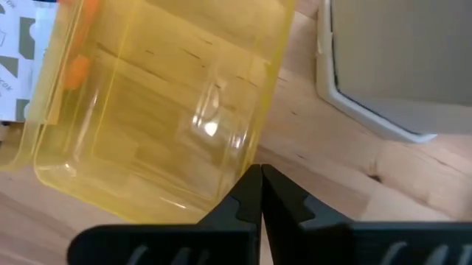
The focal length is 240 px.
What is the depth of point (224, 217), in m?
0.060
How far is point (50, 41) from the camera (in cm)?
16.2
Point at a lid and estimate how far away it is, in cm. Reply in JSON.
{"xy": [159, 72], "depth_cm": 17.6}
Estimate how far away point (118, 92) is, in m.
0.174
